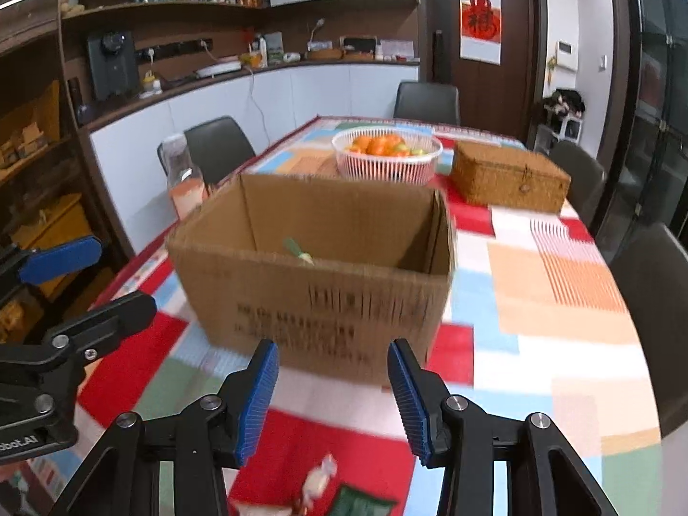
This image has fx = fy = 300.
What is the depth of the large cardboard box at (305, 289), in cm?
30.9
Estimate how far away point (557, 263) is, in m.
0.396
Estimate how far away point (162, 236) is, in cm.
51.3
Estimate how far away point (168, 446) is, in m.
0.060
